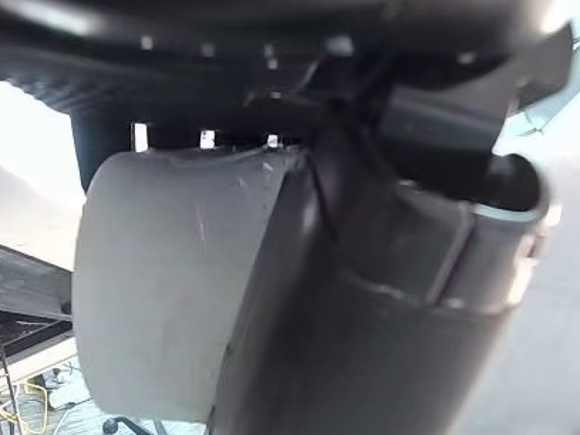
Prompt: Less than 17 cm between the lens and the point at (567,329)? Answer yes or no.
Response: Yes.

